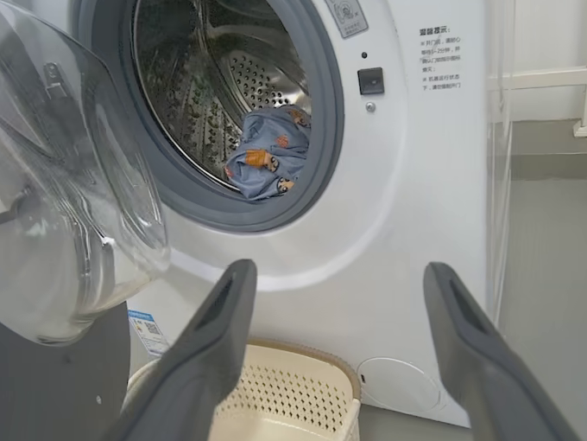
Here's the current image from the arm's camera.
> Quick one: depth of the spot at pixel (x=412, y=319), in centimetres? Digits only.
44.5
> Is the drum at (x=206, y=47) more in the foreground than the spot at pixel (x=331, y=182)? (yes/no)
no
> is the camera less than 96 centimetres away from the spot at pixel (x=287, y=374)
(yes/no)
yes
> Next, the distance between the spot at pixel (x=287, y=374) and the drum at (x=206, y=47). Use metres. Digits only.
0.540
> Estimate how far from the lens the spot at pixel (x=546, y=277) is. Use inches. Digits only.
27.5
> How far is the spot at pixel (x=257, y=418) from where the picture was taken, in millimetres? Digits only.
619
